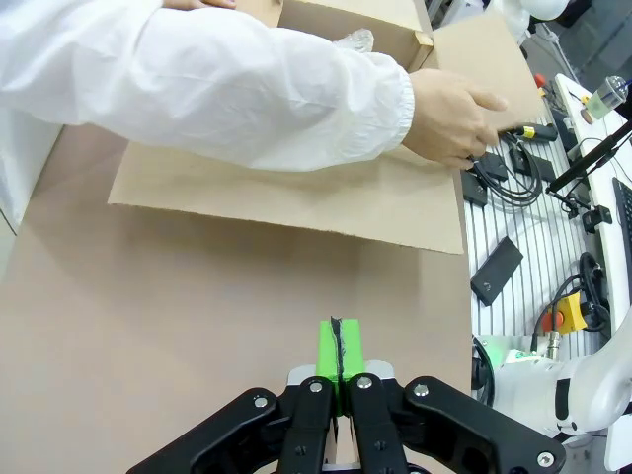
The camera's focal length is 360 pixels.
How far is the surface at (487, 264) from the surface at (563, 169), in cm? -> 47.2
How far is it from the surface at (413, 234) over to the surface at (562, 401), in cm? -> 32.7
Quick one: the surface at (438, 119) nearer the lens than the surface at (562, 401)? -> yes
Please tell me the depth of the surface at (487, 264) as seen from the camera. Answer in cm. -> 62.3
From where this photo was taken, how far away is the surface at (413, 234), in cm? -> 33.3
